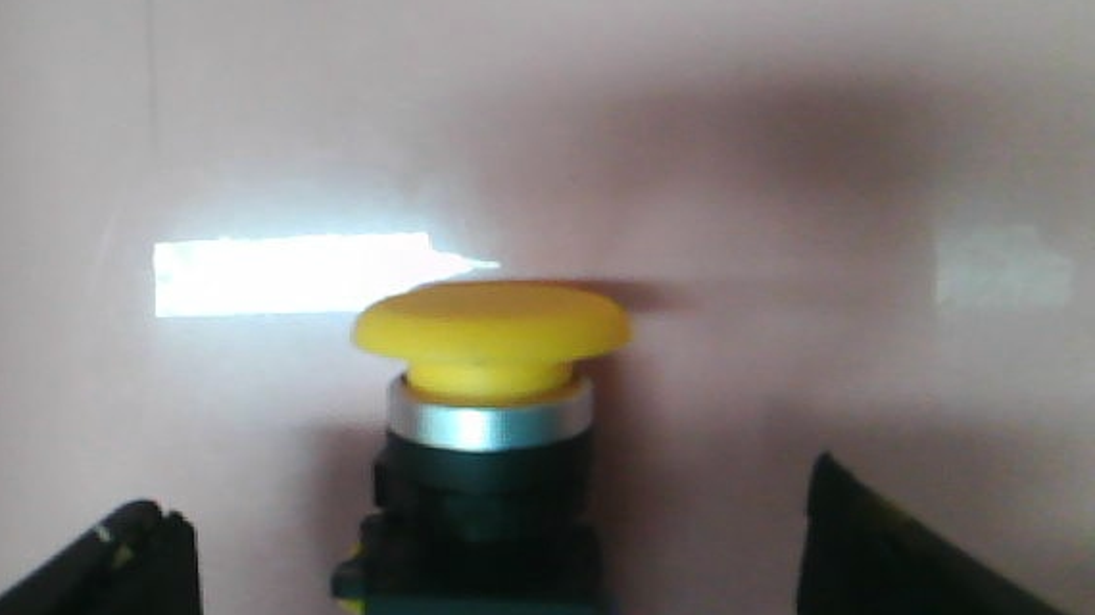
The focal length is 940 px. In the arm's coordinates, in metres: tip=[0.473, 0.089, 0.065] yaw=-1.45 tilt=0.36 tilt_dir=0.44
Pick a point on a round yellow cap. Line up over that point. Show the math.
Round yellow cap: pixel (483, 344)
Spot straight below the gripper: (506, 542)
Error right in the image ≈ -0.002 m
Error up in the image ≈ 0.027 m
Image right, in the arm's axes = (cos(yaw), sin(yaw)) = (cos(-1.45), sin(-1.45)) = (0.121, -0.993)
Image up, in the arm's axes = (-sin(yaw), cos(yaw)) = (0.993, 0.121)
Move = error right × image right + error up × image up = -0.002 × (0.121, -0.993) + 0.027 × (0.993, 0.121) = (0.027, 0.005) m
Goal = tip + move = (0.473, 0.089) + (0.027, 0.005) = (0.500, 0.094) m
Distance to move = √(0.027² + 0.005²) = 0.027 m
Lined up already (within 0.02 m)? 0.027 ≥ 0.02, so no
